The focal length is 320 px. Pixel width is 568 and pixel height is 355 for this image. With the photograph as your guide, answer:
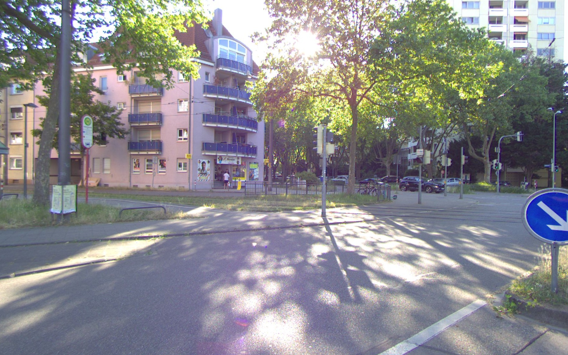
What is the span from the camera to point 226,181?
27.5m

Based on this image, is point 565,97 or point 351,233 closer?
point 351,233

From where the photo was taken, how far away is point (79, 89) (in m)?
29.1

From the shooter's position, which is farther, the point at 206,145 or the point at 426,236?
the point at 206,145

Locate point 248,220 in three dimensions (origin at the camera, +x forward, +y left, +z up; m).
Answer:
(10.64, 1.21, -1.38)

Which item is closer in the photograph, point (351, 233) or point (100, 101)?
point (351, 233)

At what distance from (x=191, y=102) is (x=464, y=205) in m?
24.1

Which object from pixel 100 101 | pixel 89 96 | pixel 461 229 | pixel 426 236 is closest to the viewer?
pixel 426 236

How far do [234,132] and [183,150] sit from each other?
713 centimetres

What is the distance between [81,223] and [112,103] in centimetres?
2694

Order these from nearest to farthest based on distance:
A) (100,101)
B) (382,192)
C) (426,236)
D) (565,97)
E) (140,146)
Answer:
(426,236) → (382,192) → (100,101) → (140,146) → (565,97)

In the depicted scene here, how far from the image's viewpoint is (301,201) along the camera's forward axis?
17098mm

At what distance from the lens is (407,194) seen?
24.6 meters

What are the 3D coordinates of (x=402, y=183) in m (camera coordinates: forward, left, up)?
(32.69, -11.94, -0.62)

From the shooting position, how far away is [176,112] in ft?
101

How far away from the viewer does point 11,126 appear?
35975 mm

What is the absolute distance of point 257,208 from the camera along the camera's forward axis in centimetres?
1430

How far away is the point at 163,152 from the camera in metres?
31.1

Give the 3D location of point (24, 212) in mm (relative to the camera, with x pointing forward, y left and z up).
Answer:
(10201, 8484, -1093)

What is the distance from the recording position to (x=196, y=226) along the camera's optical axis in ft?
30.5

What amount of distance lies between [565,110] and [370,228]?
52.6m

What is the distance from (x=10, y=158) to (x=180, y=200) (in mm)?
32560

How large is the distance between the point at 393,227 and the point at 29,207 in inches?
487
